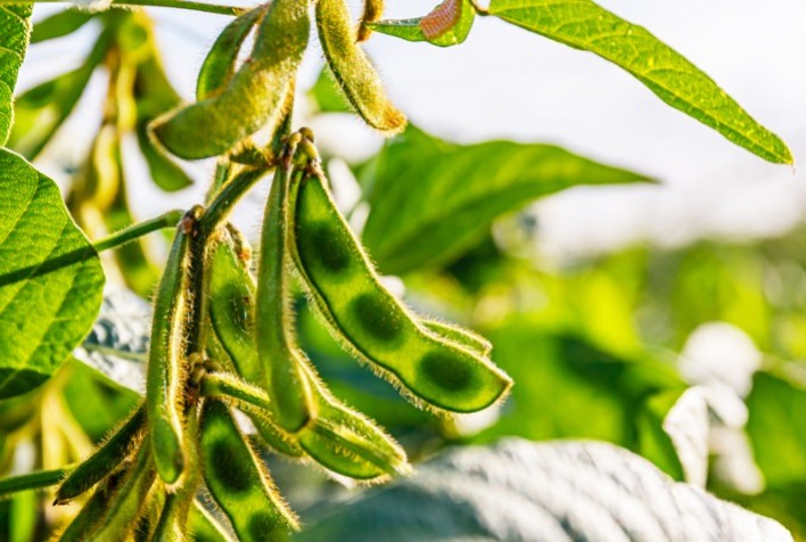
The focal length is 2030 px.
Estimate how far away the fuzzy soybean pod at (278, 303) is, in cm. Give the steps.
Endpoints: (276, 169), (302, 428)
Actual size: about 3.6 cm
Size in the image = sqrt((302 - 276)^2 + (428 - 169)^2) = 260 px
Depth = focal length * actual size / size in the image = 2030 * 3.6 / 260 = 28.1 cm
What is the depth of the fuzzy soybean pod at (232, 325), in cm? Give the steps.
Endpoints: (214, 249), (403, 472)
Actual size: about 4.4 cm
Size in the image = sqrt((403 - 214)^2 + (472 - 249)^2) = 292 px
Depth = focal length * actual size / size in the image = 2030 * 4.4 / 292 = 30.6 cm
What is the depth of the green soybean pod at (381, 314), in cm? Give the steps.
Endpoints: (299, 182), (502, 399)
Actual size: about 4.5 cm
Size in the image = sqrt((502 - 299)^2 + (399 - 182)^2) = 297 px
Depth = focal length * actual size / size in the image = 2030 * 4.5 / 297 = 30.8 cm
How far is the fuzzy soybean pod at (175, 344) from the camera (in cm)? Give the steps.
Endpoints: (184, 214), (167, 484)
Actual size: about 3.8 cm
Size in the image = sqrt((184 - 167)^2 + (484 - 214)^2) = 271 px
Depth = focal length * actual size / size in the image = 2030 * 3.8 / 271 = 28.5 cm
